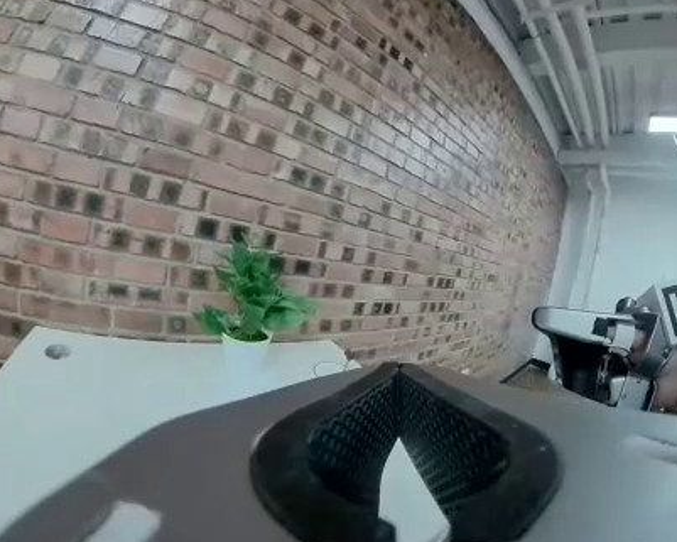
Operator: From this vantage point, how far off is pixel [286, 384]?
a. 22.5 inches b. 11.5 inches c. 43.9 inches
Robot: a. 22.5 inches
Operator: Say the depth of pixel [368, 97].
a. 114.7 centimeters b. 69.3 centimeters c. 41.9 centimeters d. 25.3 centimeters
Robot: b. 69.3 centimeters
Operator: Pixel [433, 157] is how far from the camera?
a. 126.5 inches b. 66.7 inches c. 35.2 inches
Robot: c. 35.2 inches
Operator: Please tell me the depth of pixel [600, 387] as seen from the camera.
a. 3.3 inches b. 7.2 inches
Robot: b. 7.2 inches
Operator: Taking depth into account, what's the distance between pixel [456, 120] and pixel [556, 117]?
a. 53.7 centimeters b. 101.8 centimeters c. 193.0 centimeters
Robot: c. 193.0 centimeters
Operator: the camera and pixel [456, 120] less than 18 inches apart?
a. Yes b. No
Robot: b. No
